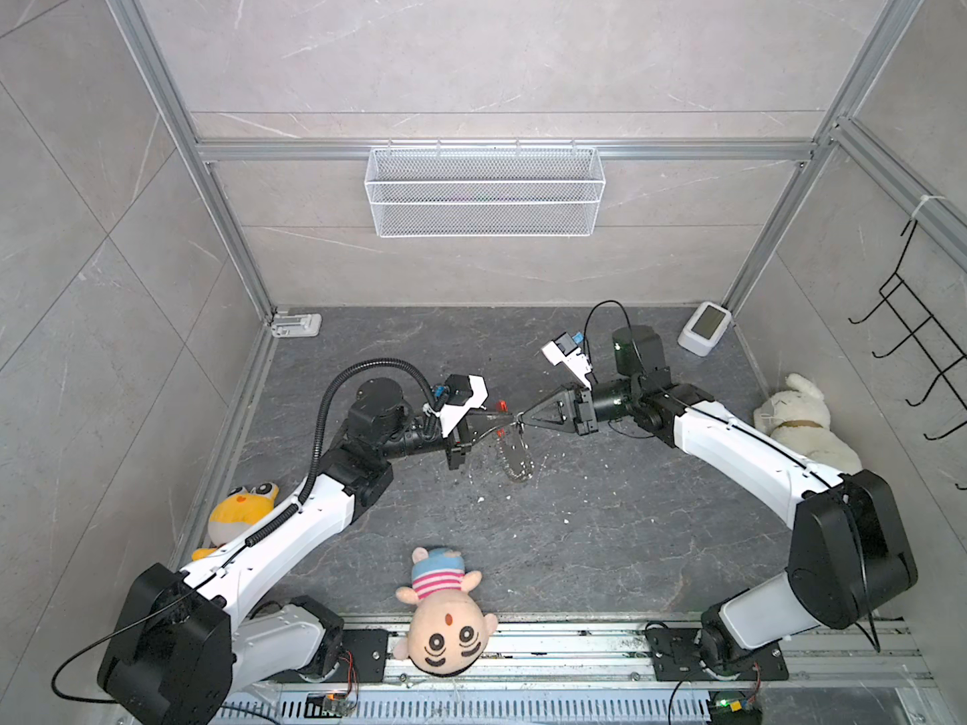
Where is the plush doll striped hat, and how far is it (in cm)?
(450, 630), 70.1 cm
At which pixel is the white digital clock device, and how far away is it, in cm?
(710, 321), 114.9 cm
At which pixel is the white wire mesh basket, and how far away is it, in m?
(559, 200), 0.899 m
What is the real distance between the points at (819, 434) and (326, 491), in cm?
87.2
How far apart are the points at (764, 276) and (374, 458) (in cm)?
103.9
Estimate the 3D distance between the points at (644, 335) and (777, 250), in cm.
65.0
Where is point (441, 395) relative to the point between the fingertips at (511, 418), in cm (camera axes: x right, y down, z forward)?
-9.2, -4.4, -11.5
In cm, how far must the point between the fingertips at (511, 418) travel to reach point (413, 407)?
15.8
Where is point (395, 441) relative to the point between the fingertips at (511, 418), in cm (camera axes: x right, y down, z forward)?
-15.5, 1.9, -7.2
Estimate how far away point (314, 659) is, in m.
0.640
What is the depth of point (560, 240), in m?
1.122
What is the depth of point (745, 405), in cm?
105.2
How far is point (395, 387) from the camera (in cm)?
60.8
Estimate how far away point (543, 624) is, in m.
0.789
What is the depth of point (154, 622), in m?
0.445
